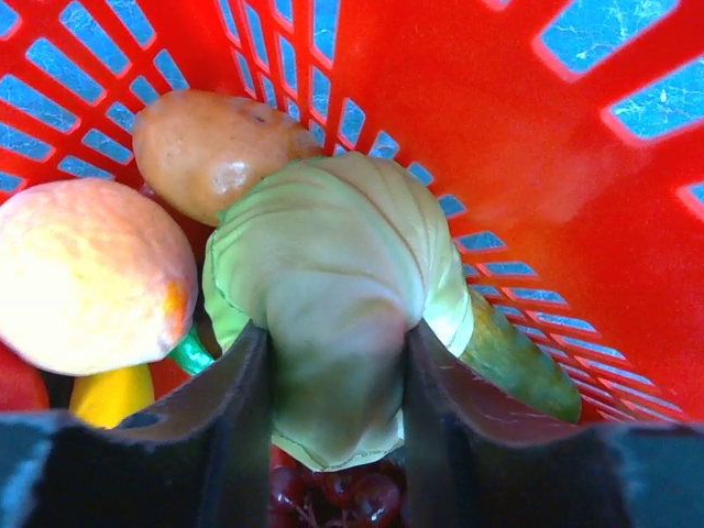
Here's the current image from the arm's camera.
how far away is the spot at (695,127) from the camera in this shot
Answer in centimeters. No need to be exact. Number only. 7
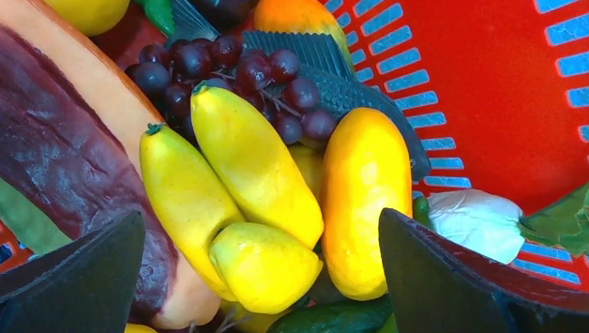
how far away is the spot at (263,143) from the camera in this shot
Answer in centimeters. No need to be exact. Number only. 20
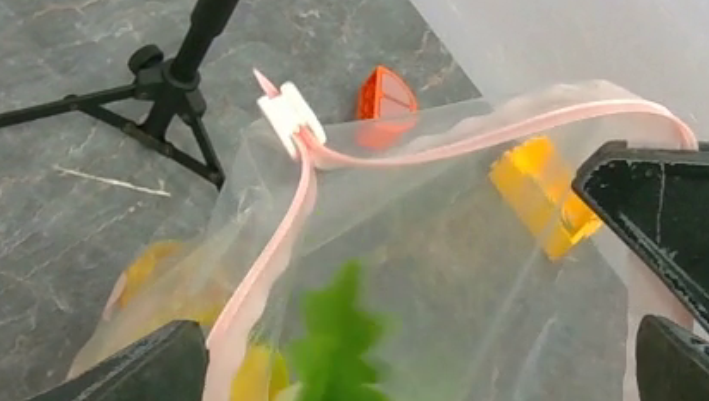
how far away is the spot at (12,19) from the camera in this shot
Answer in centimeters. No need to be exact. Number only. 51
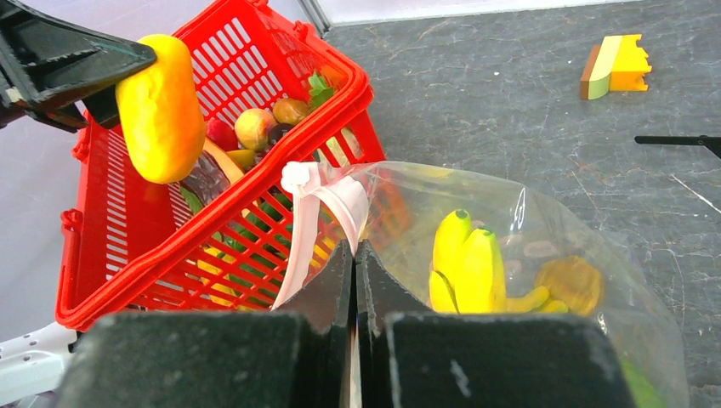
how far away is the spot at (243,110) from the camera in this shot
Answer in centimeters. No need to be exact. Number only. 68
